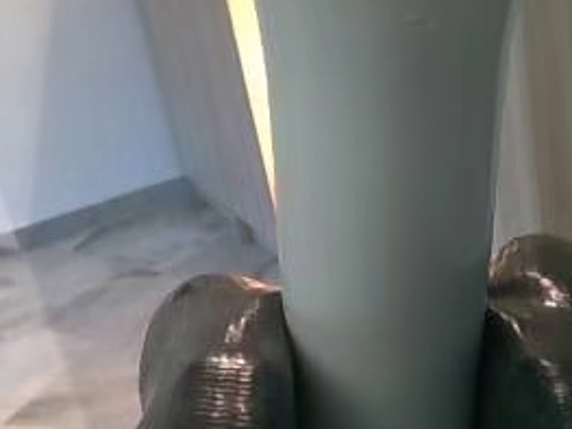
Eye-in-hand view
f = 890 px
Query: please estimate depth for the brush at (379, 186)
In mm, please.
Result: around 73mm
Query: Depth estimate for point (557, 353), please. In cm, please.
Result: around 7.6cm
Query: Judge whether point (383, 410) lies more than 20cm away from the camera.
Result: no
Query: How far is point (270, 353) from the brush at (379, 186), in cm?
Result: around 1.8cm
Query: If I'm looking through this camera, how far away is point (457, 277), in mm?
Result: around 79mm
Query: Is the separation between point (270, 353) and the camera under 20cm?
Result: yes
